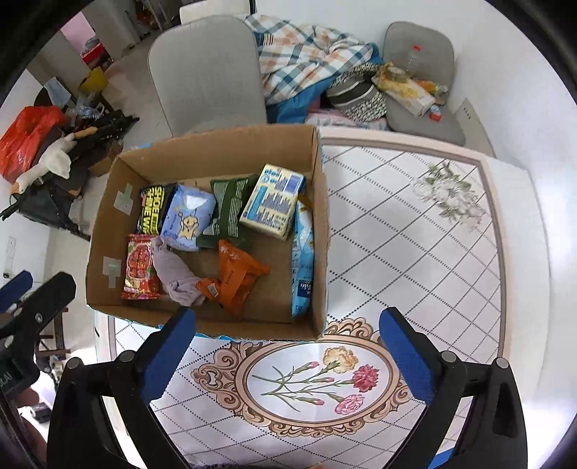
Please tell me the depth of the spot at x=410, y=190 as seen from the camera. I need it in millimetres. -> Looks like 336mm.
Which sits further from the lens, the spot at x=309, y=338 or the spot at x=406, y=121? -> The spot at x=406, y=121 sits farther back.
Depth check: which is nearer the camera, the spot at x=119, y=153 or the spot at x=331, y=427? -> The spot at x=331, y=427, I think.
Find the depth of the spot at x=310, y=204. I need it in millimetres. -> Its depth is about 306mm.
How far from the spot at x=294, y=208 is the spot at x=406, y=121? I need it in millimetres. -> I'd say 771mm.
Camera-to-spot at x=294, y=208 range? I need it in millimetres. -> I'd say 293mm.
